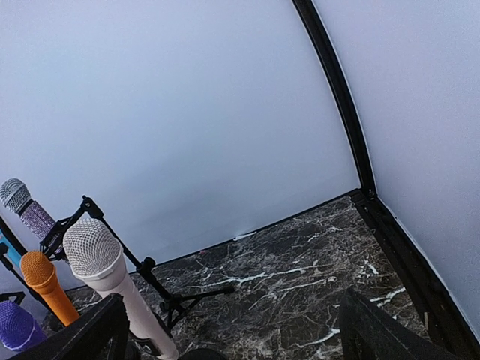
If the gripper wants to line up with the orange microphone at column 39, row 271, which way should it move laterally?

Left

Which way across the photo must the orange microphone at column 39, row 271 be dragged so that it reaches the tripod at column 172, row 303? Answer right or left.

Right

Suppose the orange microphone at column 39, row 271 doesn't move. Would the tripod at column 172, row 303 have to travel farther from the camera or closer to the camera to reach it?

Closer

